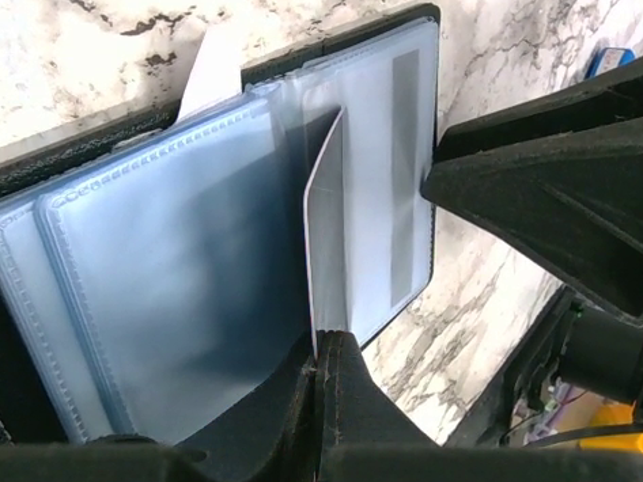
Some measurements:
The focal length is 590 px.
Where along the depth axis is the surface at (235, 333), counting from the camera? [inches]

5.4 inches

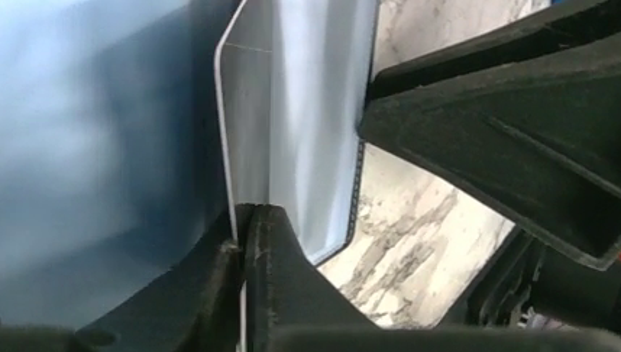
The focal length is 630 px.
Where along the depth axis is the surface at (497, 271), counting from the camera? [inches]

15.4 inches

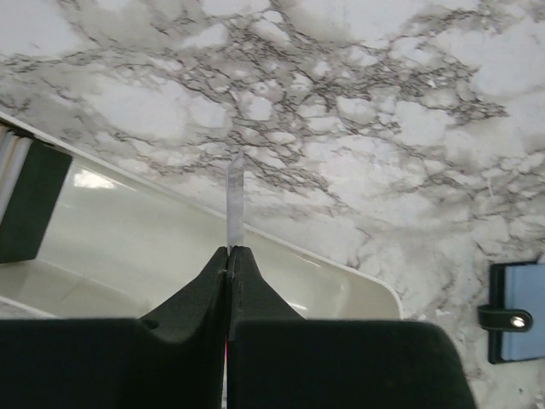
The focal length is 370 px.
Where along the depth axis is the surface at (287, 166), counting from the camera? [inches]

12.9 inches

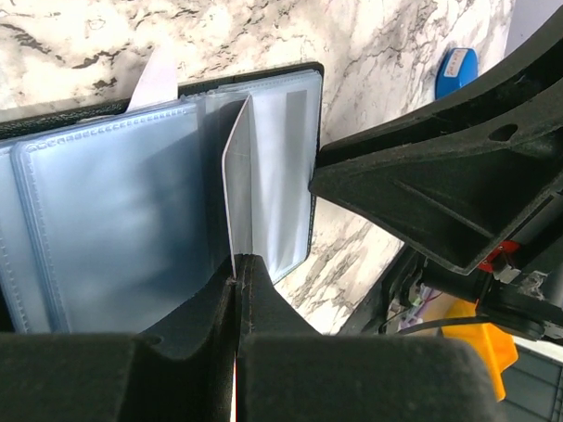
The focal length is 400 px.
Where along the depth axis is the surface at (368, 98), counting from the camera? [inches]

9.5 inches

